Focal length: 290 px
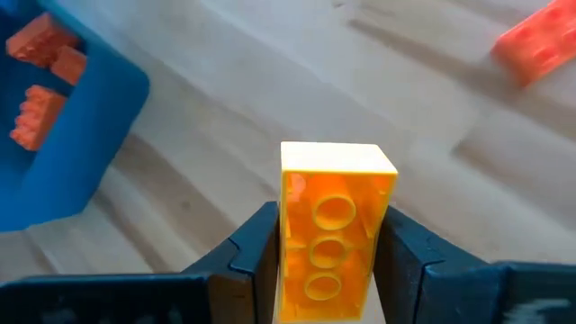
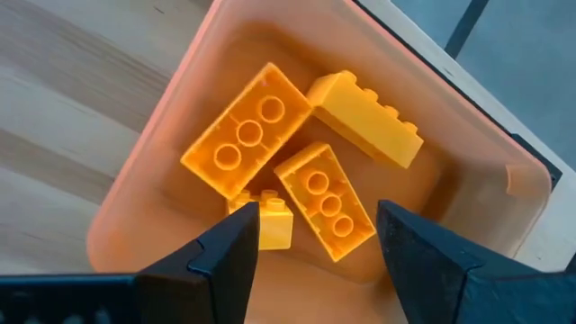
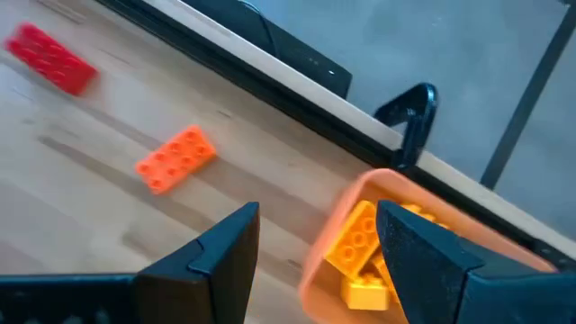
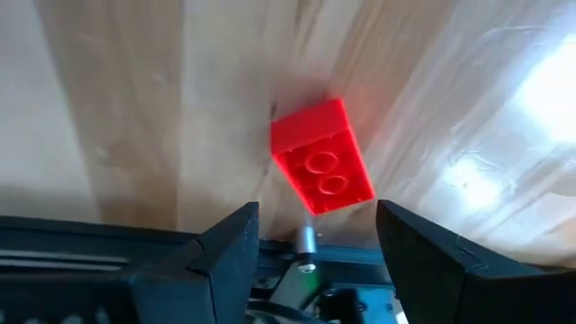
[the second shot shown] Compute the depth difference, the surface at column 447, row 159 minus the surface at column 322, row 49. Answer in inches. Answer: 1.9 inches
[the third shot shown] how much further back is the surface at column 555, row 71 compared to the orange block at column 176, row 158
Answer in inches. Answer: 42.0 inches
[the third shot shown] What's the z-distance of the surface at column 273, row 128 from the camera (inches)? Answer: 11.8 inches
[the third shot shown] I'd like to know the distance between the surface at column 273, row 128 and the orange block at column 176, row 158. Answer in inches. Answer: 3.9 inches
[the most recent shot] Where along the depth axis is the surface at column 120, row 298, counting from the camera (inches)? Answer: 1.4 inches
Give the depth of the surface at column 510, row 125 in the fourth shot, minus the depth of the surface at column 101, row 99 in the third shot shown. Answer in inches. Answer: -5.3 inches
